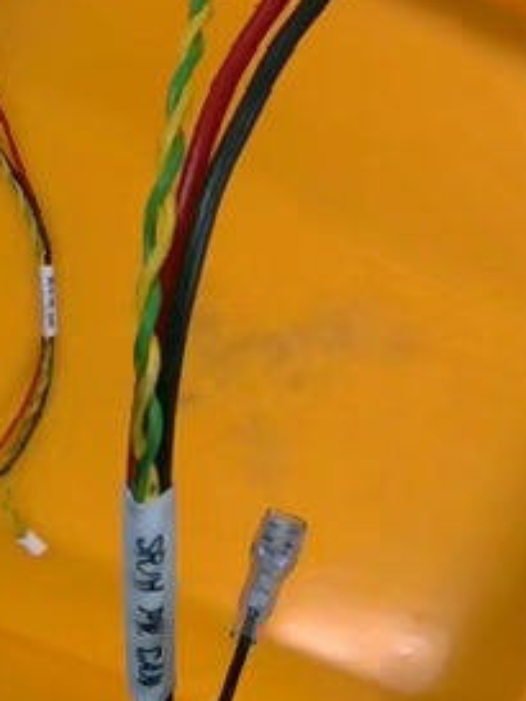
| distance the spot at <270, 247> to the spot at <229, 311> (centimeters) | 2.5 |
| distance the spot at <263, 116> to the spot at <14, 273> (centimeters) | 9.3 |
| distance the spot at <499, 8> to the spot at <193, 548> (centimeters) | 20.3 |
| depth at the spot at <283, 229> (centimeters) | 32.0 |
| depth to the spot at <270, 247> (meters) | 0.322 |
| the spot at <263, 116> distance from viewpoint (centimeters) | 30.7 |
